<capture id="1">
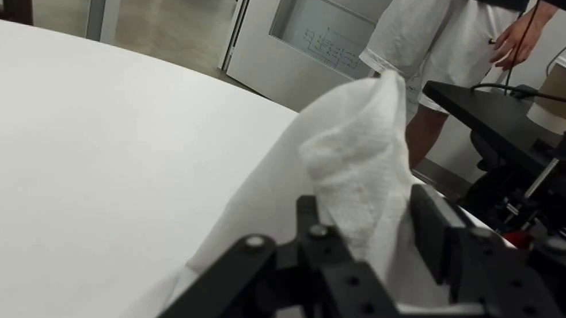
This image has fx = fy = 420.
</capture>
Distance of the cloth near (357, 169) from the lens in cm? Around 16 cm
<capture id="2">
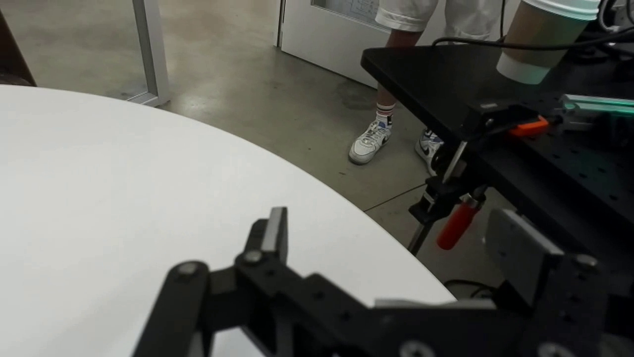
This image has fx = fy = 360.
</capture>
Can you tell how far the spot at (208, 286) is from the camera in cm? Around 10 cm
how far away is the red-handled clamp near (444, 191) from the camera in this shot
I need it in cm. Around 34 cm
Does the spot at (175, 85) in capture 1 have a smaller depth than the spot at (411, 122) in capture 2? Yes
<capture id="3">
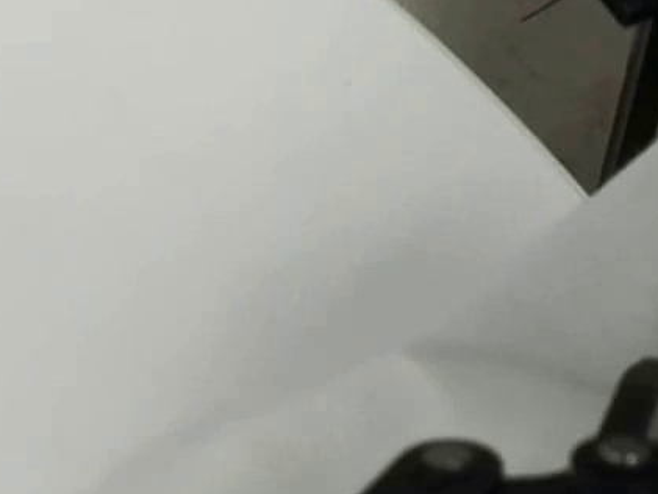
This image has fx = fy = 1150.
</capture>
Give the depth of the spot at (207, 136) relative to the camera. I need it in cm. Around 28 cm
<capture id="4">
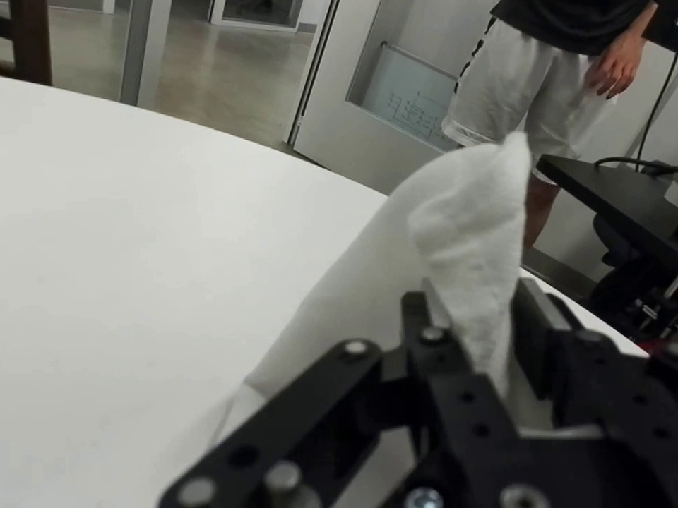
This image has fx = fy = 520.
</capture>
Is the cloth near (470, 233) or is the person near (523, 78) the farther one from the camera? The person
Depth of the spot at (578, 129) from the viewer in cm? Around 137 cm
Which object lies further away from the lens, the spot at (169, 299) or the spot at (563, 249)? The spot at (563, 249)
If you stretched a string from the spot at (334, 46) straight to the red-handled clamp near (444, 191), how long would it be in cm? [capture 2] Around 203 cm
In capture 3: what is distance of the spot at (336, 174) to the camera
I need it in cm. Around 27 cm
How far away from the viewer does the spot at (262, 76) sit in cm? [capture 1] Around 247 cm
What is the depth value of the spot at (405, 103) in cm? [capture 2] Around 40 cm
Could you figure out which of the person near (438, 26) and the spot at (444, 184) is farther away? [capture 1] The spot at (444, 184)
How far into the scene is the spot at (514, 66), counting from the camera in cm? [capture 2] Around 45 cm
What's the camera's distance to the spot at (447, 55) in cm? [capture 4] Around 206 cm
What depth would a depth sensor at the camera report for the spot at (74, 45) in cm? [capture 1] Around 41 cm
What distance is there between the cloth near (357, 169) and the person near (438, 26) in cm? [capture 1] Around 138 cm
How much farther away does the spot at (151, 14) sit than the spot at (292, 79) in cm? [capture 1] Around 53 cm
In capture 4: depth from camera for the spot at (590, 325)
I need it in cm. Around 38 cm
